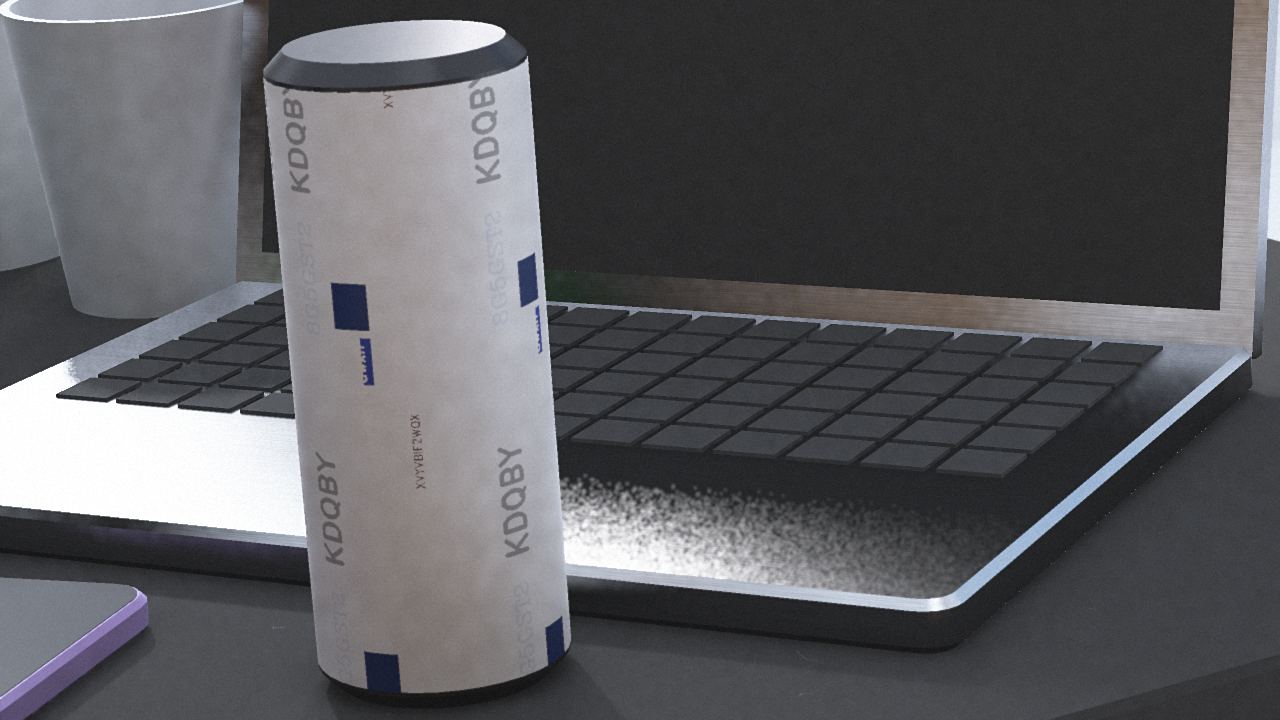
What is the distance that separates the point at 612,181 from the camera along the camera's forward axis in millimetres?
1000

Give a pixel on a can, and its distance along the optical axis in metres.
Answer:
(420, 359), 0.721 metres

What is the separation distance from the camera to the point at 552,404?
2.458ft

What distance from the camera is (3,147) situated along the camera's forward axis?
44.61 inches

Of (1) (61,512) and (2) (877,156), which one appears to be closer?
(1) (61,512)

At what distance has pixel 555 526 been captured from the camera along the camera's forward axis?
0.75m

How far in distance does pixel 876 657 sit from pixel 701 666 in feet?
0.12

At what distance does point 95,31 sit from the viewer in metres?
1.04

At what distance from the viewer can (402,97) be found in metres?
0.71

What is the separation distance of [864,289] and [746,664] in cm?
22.9

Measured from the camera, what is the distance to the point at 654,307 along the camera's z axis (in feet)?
3.27

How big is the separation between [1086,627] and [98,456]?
0.26 metres

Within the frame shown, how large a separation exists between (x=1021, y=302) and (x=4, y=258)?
355 mm

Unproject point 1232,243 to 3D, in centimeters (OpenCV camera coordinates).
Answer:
(15.0, -2.9, 92.2)

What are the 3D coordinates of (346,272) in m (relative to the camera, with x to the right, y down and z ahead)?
(-0.058, -0.017, 0.719)

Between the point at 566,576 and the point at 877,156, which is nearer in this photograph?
the point at 566,576

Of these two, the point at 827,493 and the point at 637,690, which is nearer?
the point at 637,690

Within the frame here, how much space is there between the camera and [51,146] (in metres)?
1.06
